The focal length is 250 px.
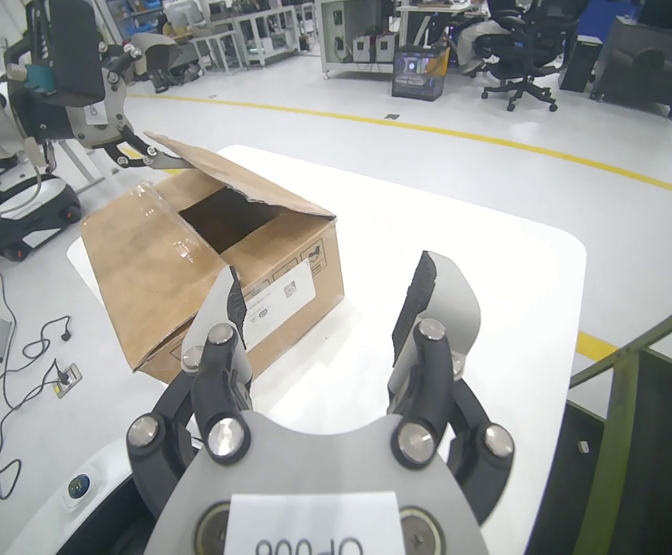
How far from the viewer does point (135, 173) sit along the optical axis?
2.115 metres

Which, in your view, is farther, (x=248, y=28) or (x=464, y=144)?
(x=248, y=28)

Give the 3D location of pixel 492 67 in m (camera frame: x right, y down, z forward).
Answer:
(1.679, -2.045, 2.262)

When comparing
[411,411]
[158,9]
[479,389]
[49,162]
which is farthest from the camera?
[158,9]

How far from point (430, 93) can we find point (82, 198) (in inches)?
126.82

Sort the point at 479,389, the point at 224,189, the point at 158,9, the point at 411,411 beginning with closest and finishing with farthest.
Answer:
the point at 411,411
the point at 479,389
the point at 224,189
the point at 158,9

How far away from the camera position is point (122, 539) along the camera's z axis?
1.634ft

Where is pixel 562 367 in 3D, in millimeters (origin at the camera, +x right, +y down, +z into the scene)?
(302, 118, 294)

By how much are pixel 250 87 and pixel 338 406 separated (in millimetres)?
4148

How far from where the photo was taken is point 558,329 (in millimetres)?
322

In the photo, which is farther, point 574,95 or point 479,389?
point 574,95

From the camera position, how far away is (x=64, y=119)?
0.689 ft

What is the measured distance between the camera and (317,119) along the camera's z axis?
2.363 m

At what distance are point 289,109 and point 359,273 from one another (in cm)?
281.6

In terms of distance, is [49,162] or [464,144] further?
[464,144]

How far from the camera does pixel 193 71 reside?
4042 millimetres

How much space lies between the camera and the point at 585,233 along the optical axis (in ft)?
3.803

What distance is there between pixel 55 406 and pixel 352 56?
3.936 meters

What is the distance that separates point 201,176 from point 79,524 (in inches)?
28.98

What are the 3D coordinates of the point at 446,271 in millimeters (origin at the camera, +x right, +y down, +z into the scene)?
(47, 0, 96)

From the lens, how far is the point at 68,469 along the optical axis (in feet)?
2.630

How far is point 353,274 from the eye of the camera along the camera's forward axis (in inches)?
16.87

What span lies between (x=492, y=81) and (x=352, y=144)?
196.7 centimetres
